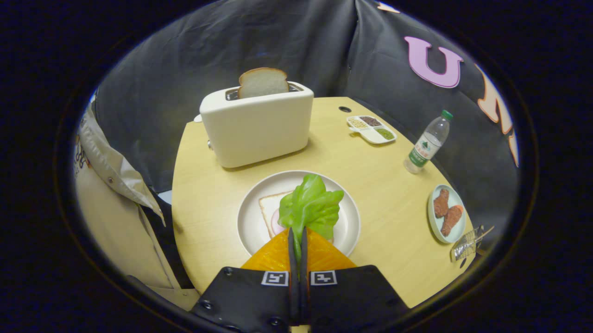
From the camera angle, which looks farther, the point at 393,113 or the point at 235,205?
the point at 393,113

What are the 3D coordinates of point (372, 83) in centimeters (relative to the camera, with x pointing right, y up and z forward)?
(36.1, 51.0, 56.8)

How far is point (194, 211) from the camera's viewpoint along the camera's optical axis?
0.248m

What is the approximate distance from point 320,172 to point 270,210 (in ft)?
0.539

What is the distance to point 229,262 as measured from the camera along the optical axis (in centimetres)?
19.5

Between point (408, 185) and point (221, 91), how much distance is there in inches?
20.51

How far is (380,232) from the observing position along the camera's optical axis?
259 mm

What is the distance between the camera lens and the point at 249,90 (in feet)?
0.732

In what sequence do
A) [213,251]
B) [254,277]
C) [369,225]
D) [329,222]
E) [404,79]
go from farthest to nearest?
[404,79]
[369,225]
[213,251]
[329,222]
[254,277]

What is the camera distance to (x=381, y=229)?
0.263 metres

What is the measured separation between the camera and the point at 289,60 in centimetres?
55.4

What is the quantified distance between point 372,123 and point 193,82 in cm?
83.7

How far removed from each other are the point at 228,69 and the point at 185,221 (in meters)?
0.736

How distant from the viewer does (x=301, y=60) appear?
0.570 meters

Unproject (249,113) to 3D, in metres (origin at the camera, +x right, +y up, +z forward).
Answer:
(-0.082, 0.110, 0.220)

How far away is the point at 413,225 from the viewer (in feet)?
0.858

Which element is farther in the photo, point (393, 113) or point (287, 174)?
point (393, 113)

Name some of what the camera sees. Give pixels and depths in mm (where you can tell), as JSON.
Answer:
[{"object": "divided snack tray", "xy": [371, 128], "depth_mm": 458}, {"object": "white plate", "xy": [248, 222], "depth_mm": 236}, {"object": "cream toaster", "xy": [255, 125], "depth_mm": 246}, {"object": "round wooden table", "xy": [208, 203], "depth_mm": 264}, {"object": "leafy greens", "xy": [311, 206], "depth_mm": 144}, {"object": "water bottle", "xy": [427, 143]}]
